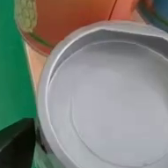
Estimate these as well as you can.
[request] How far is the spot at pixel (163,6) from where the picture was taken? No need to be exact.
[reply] 17cm
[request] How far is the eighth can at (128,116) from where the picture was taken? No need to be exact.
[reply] 10cm
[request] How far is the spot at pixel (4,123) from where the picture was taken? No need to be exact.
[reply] 29cm
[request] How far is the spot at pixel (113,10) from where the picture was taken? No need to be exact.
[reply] 13cm
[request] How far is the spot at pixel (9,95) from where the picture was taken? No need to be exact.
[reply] 30cm
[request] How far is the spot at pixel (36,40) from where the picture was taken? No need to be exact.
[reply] 15cm
